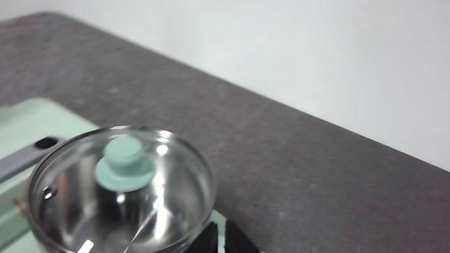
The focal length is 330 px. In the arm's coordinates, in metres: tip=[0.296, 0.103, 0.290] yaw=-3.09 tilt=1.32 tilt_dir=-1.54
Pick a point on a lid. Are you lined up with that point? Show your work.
Lid: at (122, 190)
Where the gripper would land if lowered vertically: below the picture
Gap right in the picture ~ -0.072 m
Gap up in the picture ~ 0.123 m
Picture right, in the arm's axes = (cos(yaw), sin(yaw)) = (cos(-3.09), sin(-3.09)) = (-0.999, -0.052)
Picture up, in the arm's axes = (-sin(yaw), cos(yaw)) = (0.052, -0.999)
Move = gap right * picture right + gap up * picture up = -0.072 * (-0.999, -0.052) + 0.123 * (0.052, -0.999) = (0.078, -0.119) m
Goal = tip + move = (0.296, 0.103) + (0.078, -0.119) = (0.374, -0.016) m
Distance to move = sqrt(0.078**2 + (-0.119)**2) = 0.142 m
Lined up (within 0.02 m)? 0.142 >= 0.02, so no
